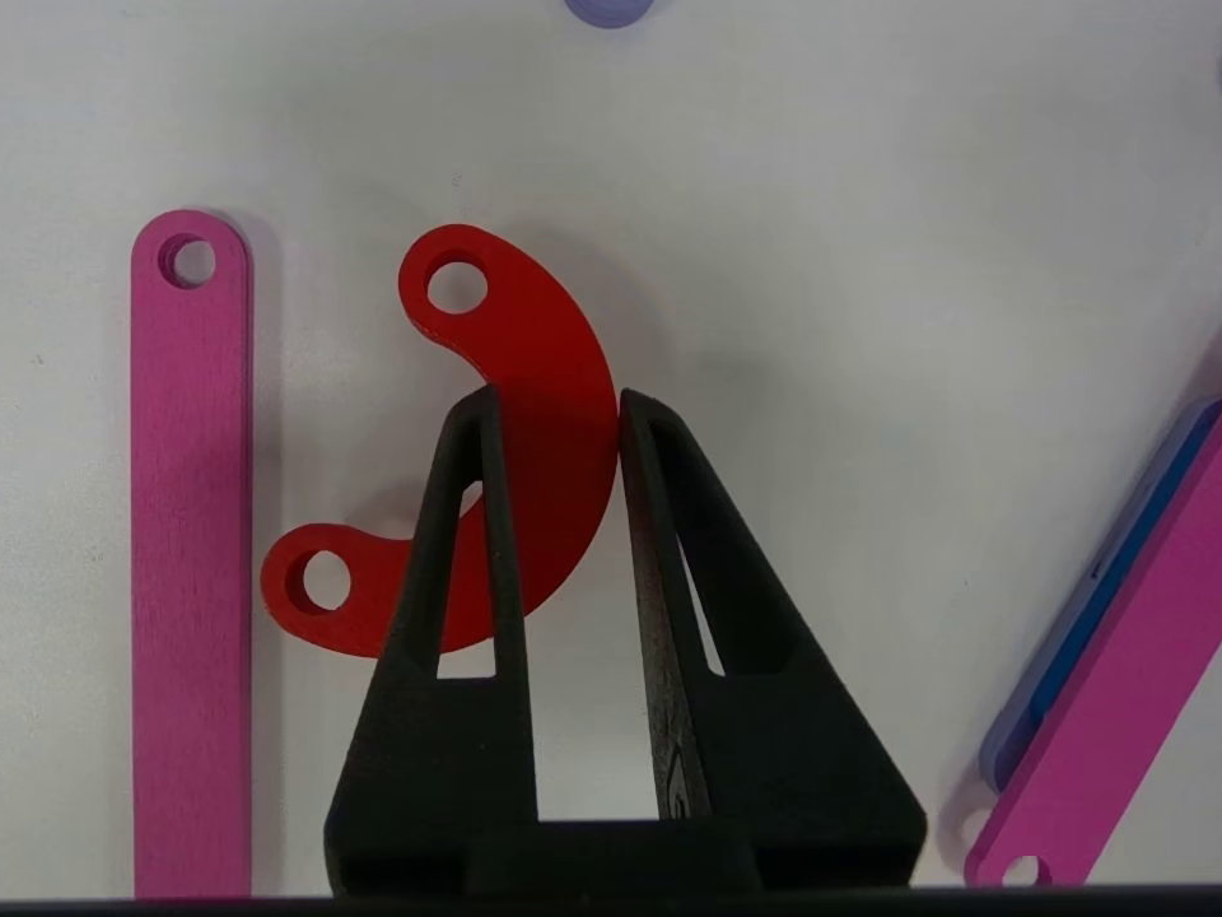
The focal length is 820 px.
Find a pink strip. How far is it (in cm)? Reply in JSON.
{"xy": [187, 320], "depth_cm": 13.2}
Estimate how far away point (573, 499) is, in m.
0.12
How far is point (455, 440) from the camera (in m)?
0.11
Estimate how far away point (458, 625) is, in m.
0.12
